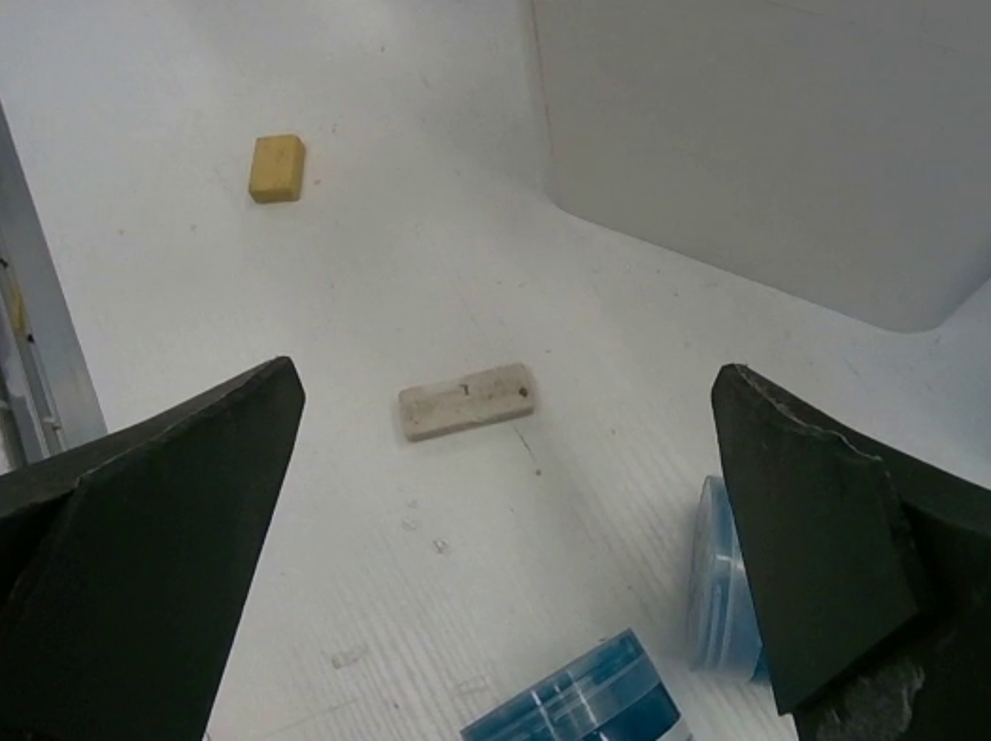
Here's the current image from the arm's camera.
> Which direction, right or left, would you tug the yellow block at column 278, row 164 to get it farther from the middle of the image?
left
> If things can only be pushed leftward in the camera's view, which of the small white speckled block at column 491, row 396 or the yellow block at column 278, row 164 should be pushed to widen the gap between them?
the yellow block
